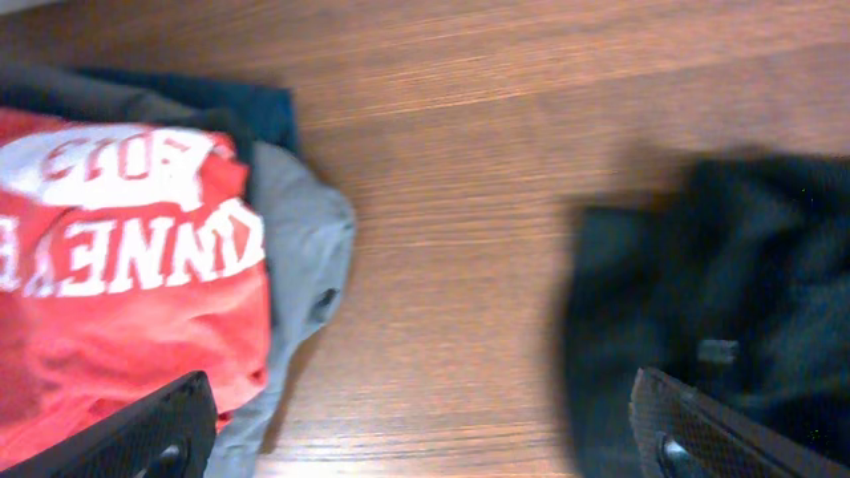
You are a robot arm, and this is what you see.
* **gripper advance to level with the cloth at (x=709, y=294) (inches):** 6.9
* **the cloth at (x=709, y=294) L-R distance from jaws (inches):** 7.6 to the right
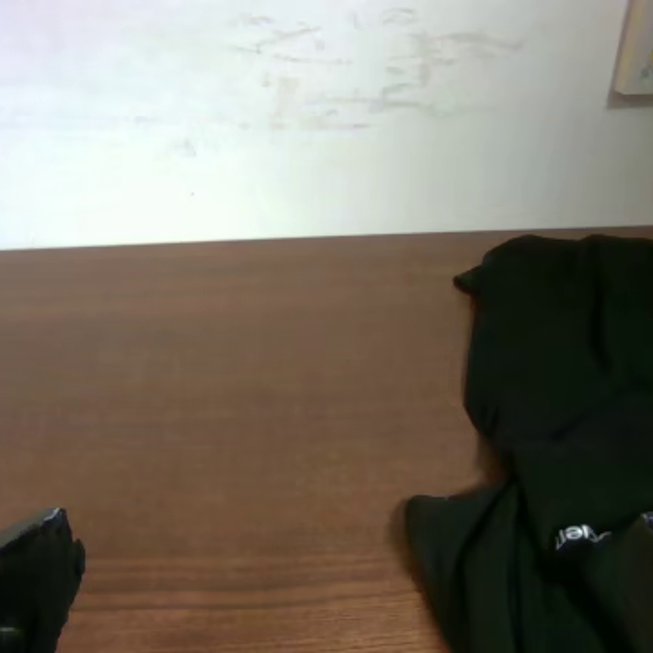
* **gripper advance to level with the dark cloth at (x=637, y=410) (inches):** 9.1
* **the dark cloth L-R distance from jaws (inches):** 6.8 to the right
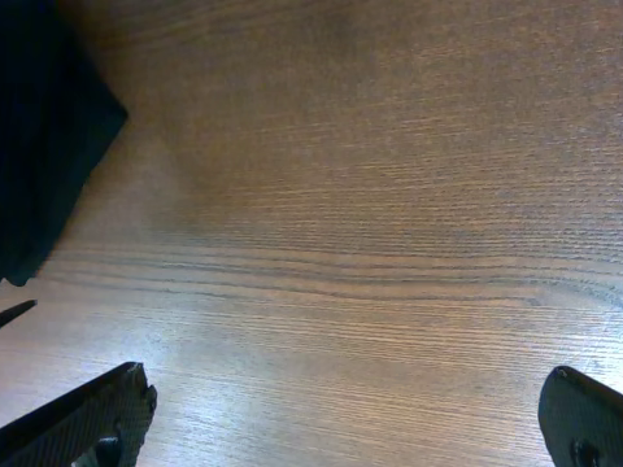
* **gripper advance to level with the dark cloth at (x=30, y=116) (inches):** 8.9
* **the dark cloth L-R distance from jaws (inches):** 8.8 to the left
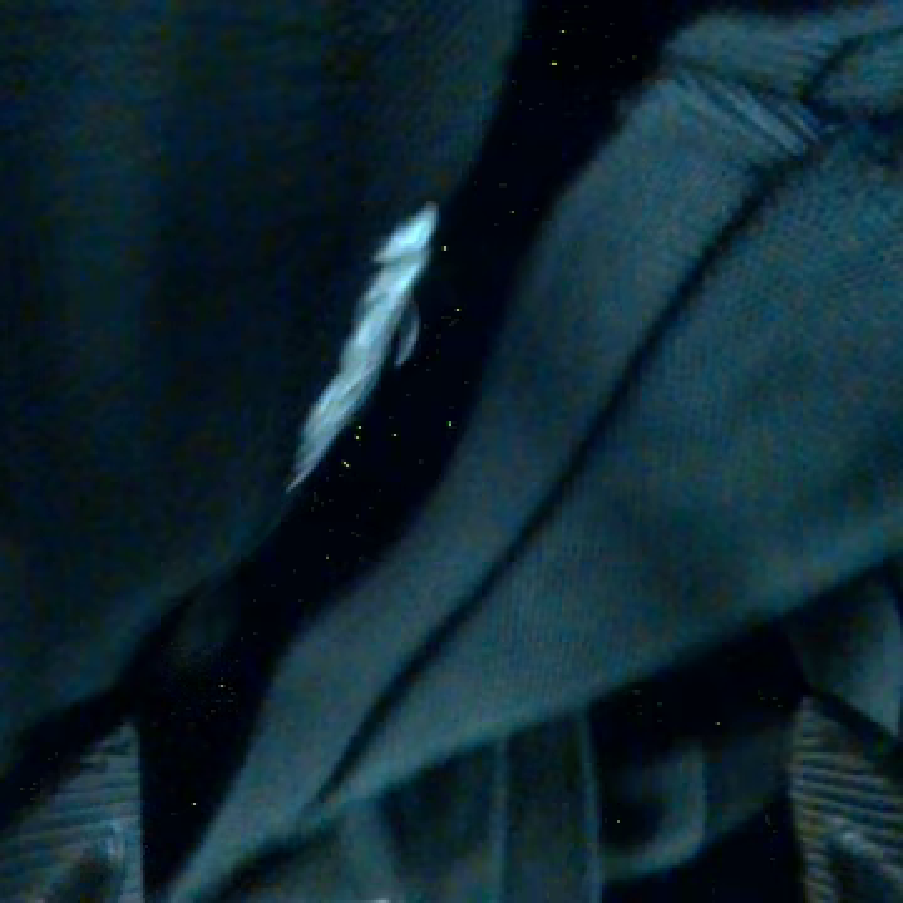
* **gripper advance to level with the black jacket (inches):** 0.6
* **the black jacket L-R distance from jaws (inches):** 1.6 to the right
